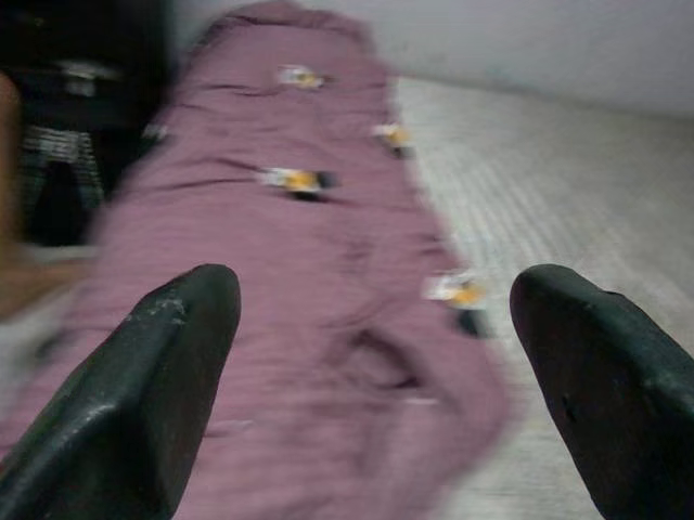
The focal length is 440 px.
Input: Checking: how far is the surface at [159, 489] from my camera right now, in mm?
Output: The depth of the surface at [159, 489] is 65 mm.
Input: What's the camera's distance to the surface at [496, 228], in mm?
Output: The depth at the surface at [496, 228] is 782 mm.
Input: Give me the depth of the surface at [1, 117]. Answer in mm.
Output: Relative to the camera, the surface at [1, 117] sits at a depth of 759 mm.
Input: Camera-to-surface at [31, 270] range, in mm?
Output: The depth of the surface at [31, 270] is 909 mm.
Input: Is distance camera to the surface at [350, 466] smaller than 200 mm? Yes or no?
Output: No
